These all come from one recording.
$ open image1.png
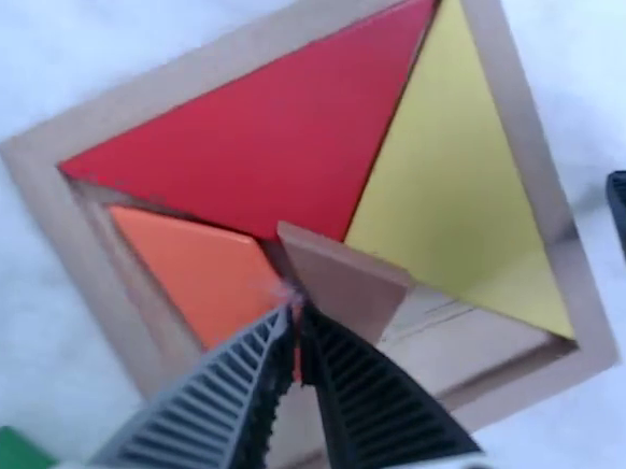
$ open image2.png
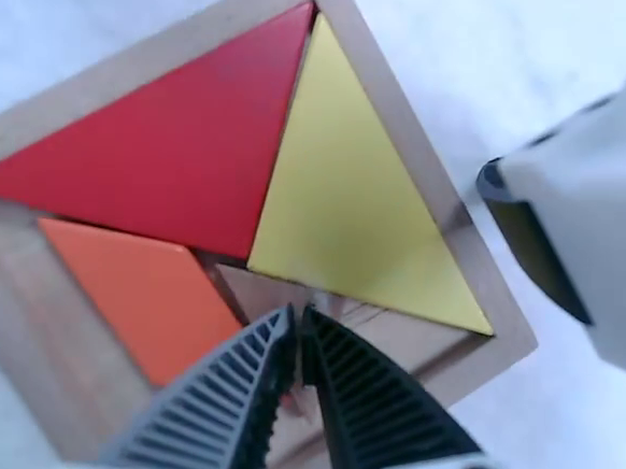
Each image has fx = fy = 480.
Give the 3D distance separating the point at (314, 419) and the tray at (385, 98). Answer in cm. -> 8.8 cm
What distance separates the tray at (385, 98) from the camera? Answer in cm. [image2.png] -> 12.7 cm
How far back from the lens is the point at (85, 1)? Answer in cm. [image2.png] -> 12.5 cm
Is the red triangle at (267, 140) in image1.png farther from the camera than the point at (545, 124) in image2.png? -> no
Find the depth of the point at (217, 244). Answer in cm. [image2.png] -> 12.1 cm
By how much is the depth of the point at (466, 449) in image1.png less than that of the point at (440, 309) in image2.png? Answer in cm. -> 4.7 cm
